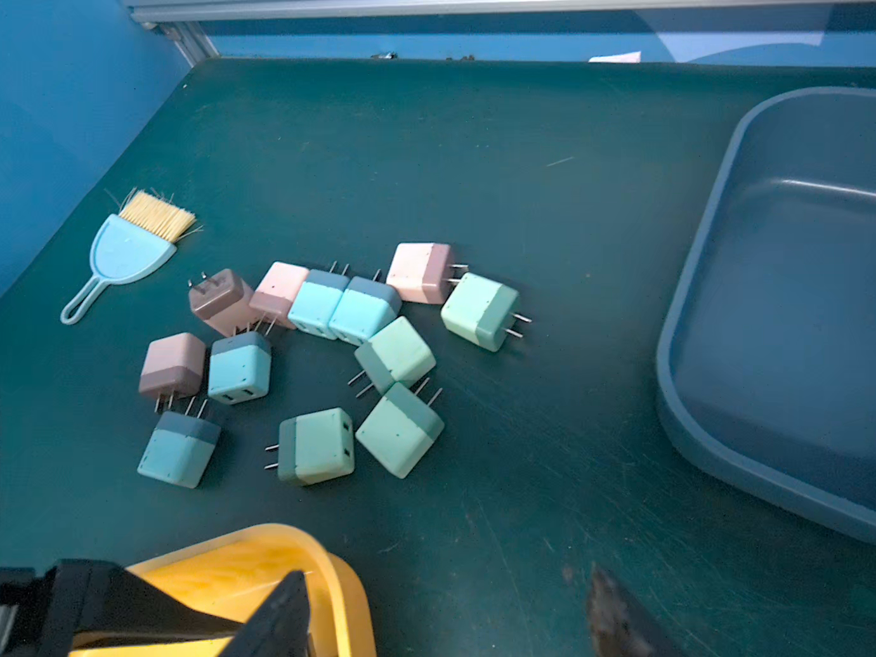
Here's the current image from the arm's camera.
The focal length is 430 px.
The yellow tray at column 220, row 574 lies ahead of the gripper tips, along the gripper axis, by 0.115 meters.
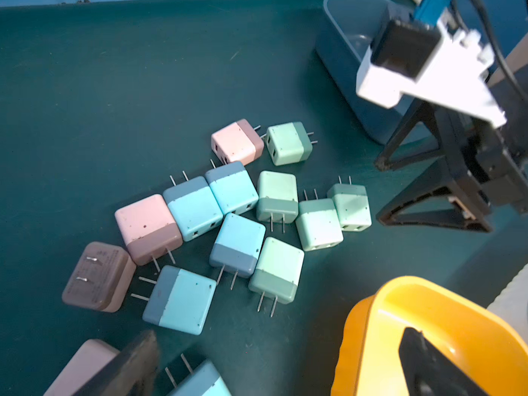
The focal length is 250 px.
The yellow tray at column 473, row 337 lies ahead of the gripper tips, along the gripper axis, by 0.088 meters.
